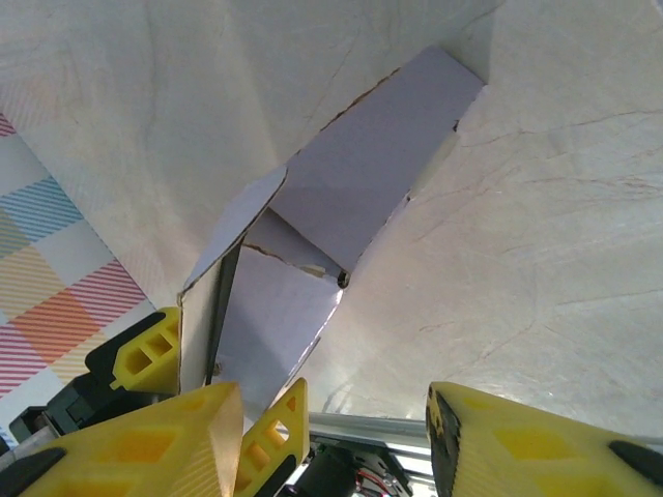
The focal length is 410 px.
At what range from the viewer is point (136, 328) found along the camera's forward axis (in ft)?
0.64

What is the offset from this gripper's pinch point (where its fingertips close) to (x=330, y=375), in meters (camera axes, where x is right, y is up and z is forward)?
(0.003, -0.093, 0.322)

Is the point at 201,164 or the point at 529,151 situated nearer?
the point at 529,151

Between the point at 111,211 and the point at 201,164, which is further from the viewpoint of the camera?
the point at 111,211

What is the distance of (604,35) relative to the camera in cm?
14.4

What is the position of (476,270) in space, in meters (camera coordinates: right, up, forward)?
(0.086, -0.012, 0.234)

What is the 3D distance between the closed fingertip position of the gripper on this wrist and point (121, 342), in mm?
137

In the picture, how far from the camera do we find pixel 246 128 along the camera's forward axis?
11.45 inches

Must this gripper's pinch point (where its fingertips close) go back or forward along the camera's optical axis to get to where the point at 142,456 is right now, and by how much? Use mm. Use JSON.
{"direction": "back", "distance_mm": 20}

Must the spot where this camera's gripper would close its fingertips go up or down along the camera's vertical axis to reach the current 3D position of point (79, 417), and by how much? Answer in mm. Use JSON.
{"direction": "down", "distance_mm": 36}

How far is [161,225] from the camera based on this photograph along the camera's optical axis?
47.6 centimetres

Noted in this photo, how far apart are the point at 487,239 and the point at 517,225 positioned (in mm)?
19

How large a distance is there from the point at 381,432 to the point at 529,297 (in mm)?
258

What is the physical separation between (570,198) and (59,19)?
44.1cm

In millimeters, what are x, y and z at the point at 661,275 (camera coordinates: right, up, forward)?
(145, -11, 175)

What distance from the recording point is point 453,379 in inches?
11.78

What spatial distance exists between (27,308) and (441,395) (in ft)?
2.40

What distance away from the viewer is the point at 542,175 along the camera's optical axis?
0.18 meters

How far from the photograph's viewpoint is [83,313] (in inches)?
26.16

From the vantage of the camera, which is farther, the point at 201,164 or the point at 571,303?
the point at 201,164

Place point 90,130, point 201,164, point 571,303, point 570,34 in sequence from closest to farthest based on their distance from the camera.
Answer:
point 570,34, point 571,303, point 201,164, point 90,130

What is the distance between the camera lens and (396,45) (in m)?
0.19

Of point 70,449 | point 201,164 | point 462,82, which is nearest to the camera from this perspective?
point 70,449

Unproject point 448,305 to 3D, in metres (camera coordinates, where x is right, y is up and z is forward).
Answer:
(0.078, -0.036, 0.262)

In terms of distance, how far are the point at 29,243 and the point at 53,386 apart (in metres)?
0.23

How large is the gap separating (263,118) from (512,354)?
0.22 metres

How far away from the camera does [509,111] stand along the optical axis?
0.18 m
